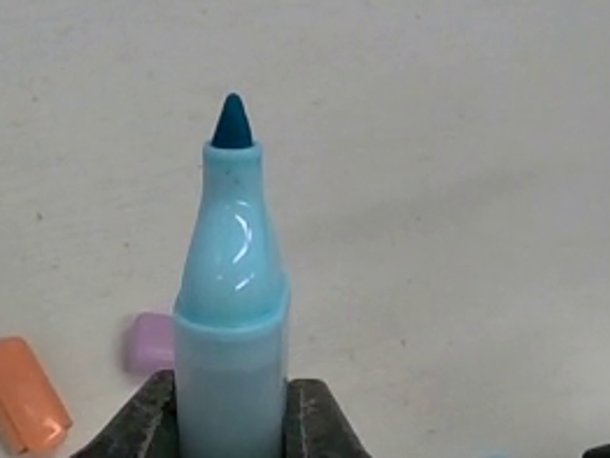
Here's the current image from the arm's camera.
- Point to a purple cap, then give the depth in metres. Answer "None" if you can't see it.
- <150, 342>, 0.339 m
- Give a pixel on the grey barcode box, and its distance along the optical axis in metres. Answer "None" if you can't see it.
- None
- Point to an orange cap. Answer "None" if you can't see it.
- <19, 394>
